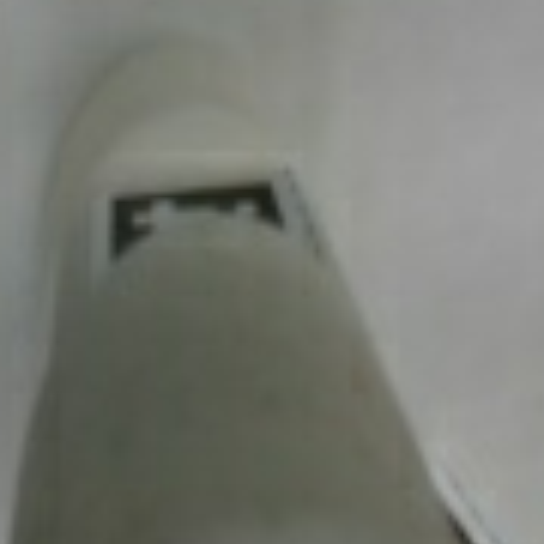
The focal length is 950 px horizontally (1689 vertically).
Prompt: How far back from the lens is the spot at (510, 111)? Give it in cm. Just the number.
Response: 16.1

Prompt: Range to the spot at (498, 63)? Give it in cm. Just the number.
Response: 15.9

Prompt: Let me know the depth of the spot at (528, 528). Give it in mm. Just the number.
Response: 177

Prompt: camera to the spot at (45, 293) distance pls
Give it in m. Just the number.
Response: 0.150

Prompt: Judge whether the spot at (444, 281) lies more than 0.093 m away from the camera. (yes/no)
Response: Yes.

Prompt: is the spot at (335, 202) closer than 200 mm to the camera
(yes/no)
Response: Yes.

